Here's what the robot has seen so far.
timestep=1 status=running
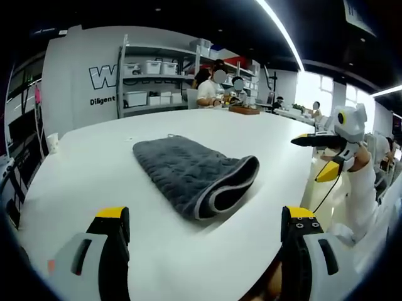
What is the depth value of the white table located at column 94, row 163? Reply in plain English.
Maybe 311 millimetres.
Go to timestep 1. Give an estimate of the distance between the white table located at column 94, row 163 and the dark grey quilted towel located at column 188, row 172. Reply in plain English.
Somewhere around 316 millimetres.
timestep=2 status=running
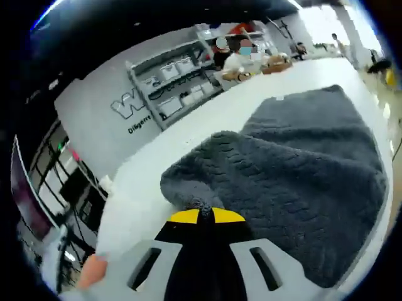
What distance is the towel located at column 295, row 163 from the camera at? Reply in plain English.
Estimated at 151 millimetres.
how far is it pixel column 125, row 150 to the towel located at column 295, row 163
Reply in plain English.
Looks like 2700 millimetres.
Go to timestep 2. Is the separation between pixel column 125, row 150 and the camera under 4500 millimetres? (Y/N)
Y
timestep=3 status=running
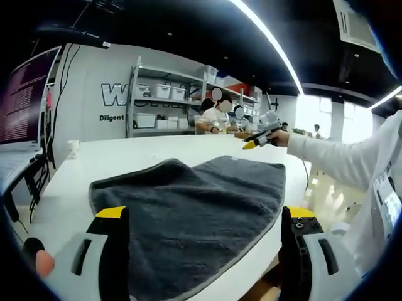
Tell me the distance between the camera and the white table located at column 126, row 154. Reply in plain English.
I'd estimate 592 millimetres.
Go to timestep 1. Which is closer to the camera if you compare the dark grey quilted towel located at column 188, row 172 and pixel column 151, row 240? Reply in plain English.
Pixel column 151, row 240 sits closer.
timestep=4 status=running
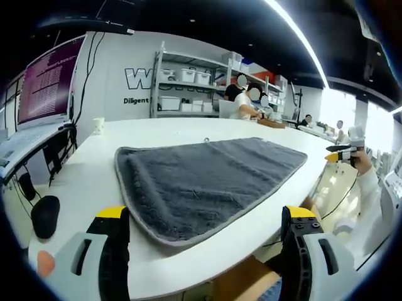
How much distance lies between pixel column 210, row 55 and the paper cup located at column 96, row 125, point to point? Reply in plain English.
Roughly 3309 millimetres in a straight line.
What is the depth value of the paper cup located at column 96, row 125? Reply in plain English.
About 515 millimetres from the camera.
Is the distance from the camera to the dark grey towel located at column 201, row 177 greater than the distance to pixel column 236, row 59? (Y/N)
N
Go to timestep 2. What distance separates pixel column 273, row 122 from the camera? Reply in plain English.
Pixel column 273, row 122 sits about 290 millimetres away.
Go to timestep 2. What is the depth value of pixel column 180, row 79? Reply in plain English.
Somewhere near 2578 millimetres.
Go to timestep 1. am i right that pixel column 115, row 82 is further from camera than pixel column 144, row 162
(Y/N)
Y
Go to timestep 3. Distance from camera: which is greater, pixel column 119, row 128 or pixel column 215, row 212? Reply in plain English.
Pixel column 119, row 128 sits farther back.
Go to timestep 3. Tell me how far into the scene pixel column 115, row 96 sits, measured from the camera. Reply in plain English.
2054 millimetres, roughly.
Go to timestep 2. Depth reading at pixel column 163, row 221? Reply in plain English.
That's 226 millimetres.
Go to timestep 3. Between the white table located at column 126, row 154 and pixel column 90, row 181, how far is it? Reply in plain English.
Best guess: 316 millimetres.
